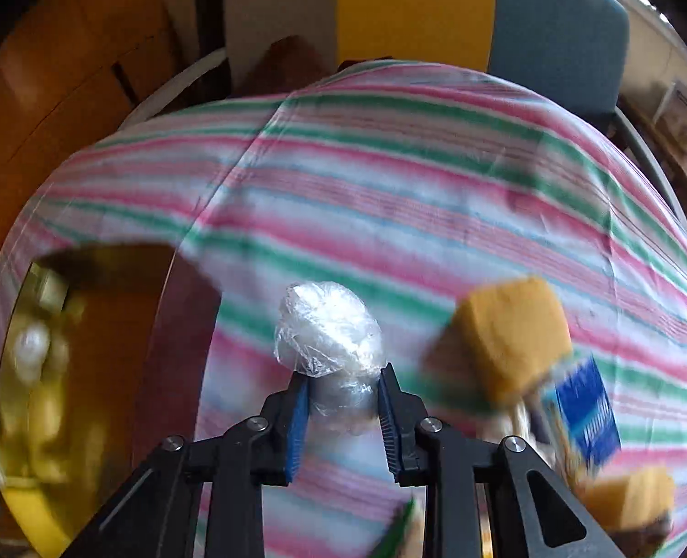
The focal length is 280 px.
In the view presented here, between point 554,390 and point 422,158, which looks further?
point 422,158

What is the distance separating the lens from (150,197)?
23.8 centimetres

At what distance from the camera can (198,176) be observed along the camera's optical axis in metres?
0.238

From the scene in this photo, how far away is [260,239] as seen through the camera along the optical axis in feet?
0.620

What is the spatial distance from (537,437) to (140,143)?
0.544 metres

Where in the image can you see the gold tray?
(97, 343)

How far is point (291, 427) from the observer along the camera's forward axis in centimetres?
7.5

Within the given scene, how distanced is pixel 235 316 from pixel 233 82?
91.6 centimetres

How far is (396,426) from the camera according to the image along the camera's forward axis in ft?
0.250

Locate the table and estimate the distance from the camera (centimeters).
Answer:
(390, 182), 20.8 centimeters

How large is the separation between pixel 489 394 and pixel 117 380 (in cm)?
24.8

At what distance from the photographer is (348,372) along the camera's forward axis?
0.331 feet

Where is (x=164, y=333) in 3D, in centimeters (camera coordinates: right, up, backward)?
(-8.6, -2.5, -11.4)

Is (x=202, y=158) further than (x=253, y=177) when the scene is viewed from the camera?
Yes

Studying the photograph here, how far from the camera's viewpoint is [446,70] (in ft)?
0.761

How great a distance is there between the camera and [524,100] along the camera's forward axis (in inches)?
7.18

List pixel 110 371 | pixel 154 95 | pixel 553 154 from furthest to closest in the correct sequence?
pixel 154 95
pixel 553 154
pixel 110 371

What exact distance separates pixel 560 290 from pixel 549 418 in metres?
0.097

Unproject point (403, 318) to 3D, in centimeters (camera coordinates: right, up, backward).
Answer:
(3.5, -2.3, -16.0)
